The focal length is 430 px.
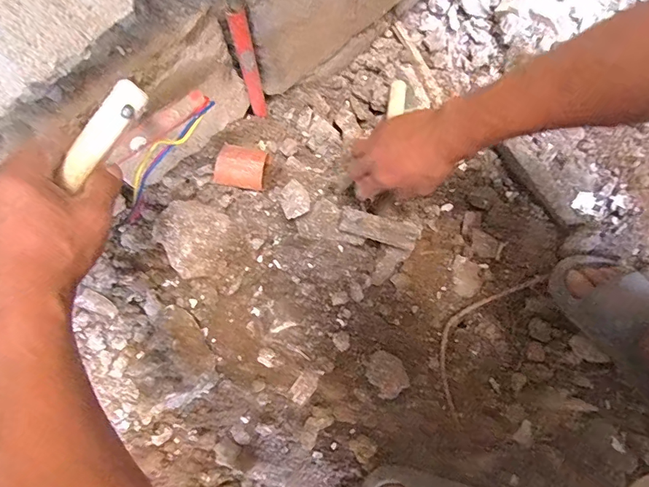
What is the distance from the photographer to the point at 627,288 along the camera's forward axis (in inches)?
23.01

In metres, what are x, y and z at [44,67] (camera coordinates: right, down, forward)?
(-0.232, -0.146, 0.356)

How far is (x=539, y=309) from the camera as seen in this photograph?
64.5 centimetres

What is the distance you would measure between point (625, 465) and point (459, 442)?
0.713 feet

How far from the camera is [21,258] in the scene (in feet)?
0.95

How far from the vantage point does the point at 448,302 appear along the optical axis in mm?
652

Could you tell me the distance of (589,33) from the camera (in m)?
0.33

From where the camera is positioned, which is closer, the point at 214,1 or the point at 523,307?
the point at 214,1

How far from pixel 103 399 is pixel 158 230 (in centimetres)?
23.6

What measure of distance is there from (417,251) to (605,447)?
36.0 cm

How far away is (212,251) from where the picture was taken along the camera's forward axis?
599 mm

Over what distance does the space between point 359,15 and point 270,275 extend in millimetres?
421

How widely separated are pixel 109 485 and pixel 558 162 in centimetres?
69.8

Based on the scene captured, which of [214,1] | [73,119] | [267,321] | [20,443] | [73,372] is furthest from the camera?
[267,321]

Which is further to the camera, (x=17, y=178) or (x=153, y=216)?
(x=153, y=216)

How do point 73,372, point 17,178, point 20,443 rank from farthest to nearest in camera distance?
point 17,178 > point 73,372 > point 20,443

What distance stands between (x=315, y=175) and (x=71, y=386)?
1.587 feet

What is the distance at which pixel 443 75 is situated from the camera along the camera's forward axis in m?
0.74

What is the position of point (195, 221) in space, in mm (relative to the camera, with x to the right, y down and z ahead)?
(-180, -31, 599)

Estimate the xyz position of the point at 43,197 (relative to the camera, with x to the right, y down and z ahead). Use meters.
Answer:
(-0.198, -0.033, 0.303)

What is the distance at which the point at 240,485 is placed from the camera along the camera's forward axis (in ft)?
1.83

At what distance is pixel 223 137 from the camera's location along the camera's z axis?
0.63 meters

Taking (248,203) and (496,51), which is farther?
(496,51)
